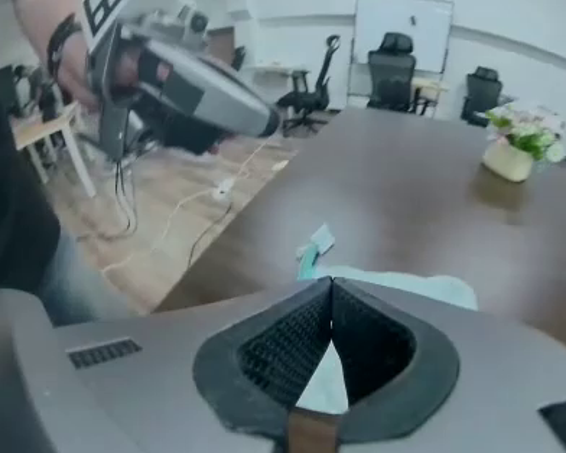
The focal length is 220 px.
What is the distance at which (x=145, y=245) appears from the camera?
1.579m

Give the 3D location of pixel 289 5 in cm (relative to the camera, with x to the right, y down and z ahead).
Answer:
(-9.5, -319.2, 220.4)

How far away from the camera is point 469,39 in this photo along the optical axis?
138.8 centimetres

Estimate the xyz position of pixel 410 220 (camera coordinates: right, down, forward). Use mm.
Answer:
(204, -3, 315)

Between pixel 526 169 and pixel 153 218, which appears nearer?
pixel 526 169

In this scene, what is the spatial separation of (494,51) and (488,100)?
723 mm

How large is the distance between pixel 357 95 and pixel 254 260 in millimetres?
3148

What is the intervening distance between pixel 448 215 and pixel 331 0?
341.7 centimetres

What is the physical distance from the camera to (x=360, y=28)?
1902 millimetres

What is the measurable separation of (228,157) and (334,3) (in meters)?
2.556

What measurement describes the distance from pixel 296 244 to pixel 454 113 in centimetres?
330.3

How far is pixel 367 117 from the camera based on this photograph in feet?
2.237

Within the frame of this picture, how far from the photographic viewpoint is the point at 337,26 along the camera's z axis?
2.175 metres

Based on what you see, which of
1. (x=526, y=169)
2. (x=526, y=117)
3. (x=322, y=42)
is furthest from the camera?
(x=322, y=42)

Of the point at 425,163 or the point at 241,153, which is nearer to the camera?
the point at 425,163

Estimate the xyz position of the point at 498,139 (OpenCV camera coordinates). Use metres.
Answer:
(0.515, -0.187, 0.333)

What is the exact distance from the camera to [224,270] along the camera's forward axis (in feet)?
0.980

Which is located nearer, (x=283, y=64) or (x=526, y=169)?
(x=526, y=169)

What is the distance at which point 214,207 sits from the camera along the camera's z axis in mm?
1797

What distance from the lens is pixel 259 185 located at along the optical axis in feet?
6.412

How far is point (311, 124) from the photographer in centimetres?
255.6

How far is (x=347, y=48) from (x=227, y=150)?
7.150 ft

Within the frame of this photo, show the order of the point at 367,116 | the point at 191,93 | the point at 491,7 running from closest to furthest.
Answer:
the point at 191,93, the point at 367,116, the point at 491,7
